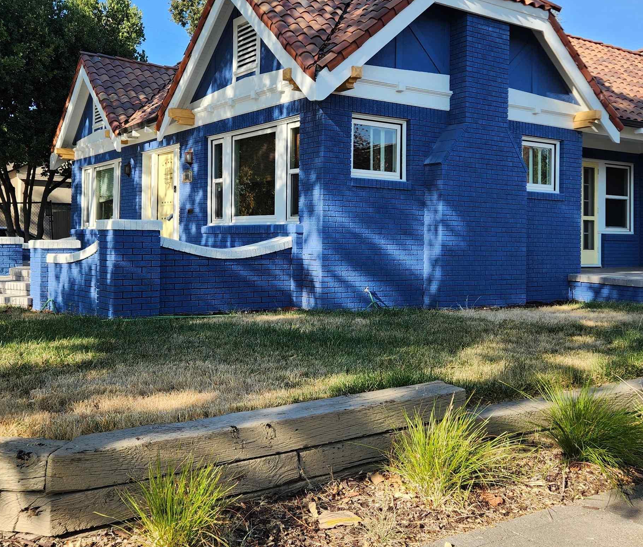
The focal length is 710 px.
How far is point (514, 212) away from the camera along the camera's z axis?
11.5 metres

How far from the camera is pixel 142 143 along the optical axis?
52.3 feet

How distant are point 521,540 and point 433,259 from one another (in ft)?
25.1

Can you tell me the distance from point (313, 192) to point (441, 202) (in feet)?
6.44

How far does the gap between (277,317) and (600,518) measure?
602cm

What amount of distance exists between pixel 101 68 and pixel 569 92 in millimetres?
11173

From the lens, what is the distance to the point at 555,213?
12381 mm

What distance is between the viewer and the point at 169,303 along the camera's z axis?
9633 millimetres

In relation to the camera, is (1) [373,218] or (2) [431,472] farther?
(1) [373,218]

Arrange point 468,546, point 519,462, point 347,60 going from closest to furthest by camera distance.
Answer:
point 468,546, point 519,462, point 347,60

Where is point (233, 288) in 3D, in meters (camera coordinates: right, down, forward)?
(-1.23, 0.21, 10.20)

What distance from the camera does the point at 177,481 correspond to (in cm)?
338

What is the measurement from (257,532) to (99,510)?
0.71 meters

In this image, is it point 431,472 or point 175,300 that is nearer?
point 431,472

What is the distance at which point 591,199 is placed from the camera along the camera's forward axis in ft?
50.3

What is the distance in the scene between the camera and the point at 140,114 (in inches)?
602

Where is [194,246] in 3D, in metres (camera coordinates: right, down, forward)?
(-1.70, -0.37, 9.73)

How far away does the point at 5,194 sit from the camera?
75.9 ft

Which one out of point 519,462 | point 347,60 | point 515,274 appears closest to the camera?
point 519,462

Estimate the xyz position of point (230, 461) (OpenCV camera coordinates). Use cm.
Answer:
(-44, 91, 358)

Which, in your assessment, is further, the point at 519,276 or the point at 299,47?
the point at 519,276

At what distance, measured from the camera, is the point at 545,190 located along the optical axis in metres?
12.4

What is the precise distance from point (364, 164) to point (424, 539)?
7810 mm
